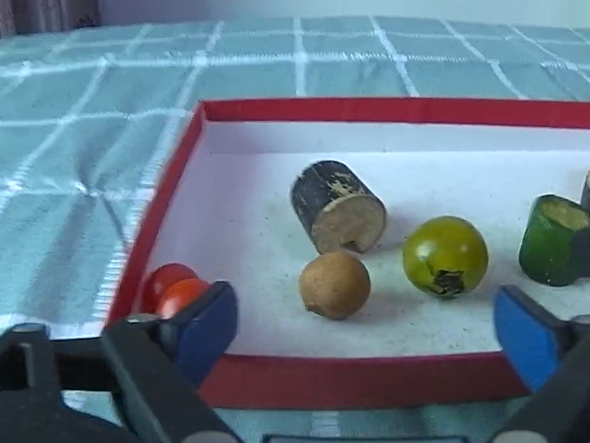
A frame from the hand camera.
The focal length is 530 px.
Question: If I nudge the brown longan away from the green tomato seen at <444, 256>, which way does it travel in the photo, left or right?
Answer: Left

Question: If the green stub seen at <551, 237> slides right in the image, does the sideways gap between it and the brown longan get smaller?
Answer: No

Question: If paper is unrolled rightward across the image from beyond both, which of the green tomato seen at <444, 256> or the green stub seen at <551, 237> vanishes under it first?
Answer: The green tomato

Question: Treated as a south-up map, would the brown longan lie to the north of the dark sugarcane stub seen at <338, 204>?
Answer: Yes

